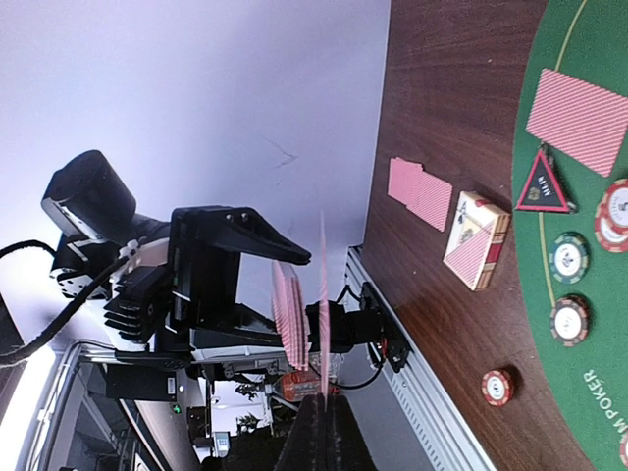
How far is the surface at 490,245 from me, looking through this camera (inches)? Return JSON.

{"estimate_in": 12.1}

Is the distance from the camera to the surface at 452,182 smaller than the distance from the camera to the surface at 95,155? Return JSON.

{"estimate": false}

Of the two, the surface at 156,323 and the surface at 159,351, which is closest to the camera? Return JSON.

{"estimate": "surface at 156,323"}

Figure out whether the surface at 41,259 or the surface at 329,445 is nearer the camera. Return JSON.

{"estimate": "surface at 329,445"}

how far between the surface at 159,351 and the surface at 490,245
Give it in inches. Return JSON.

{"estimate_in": 18.7}

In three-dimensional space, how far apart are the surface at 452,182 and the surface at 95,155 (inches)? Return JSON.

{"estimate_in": 15.2}

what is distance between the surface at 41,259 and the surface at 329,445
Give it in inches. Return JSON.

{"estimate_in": 32.4}

